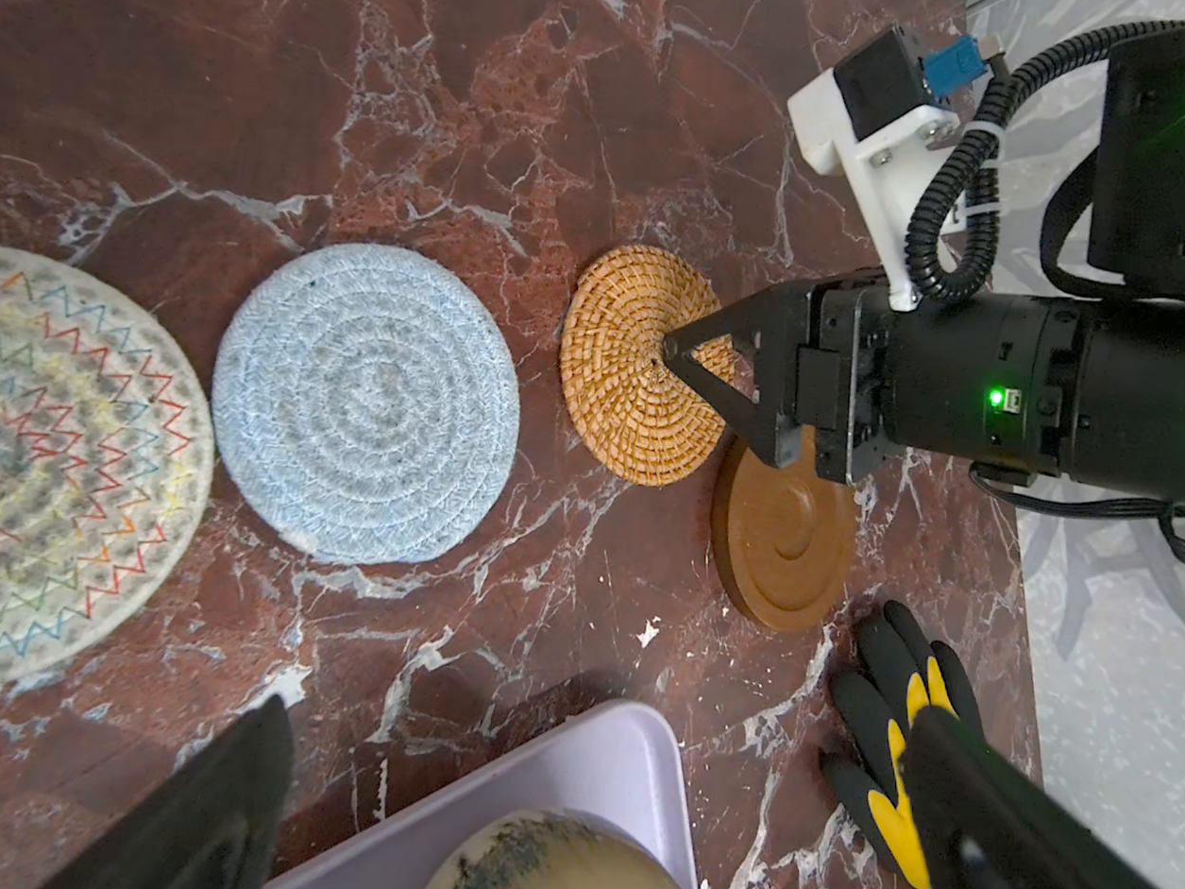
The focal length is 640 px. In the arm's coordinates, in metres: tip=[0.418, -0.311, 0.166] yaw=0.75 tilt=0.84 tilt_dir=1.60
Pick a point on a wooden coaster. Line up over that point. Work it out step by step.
Wooden coaster: at (644, 420)
Where the gripper would land: (322, 593)
Gap right in the image: about 0.137 m
Gap up in the image: about 0.060 m
Image right, in the arm's axes = (cos(yaw), sin(yaw)) = (cos(0.75), sin(0.75)) = (0.732, 0.682)
Image up, in the arm's axes = (-sin(yaw), cos(yaw)) = (-0.682, 0.732)
Move = gap right * image right + gap up * image up = 0.137 * (0.732, 0.682) + 0.060 * (-0.682, 0.732) = (0.059, 0.137) m
Target = tip + move = (0.418, -0.311) + (0.059, 0.137) = (0.477, -0.174) m
Distance to move = sqrt(0.059^2 + 0.137^2) = 0.149 m
Lined up before the move (within 0.02 m)? 0.149 >= 0.02, so no
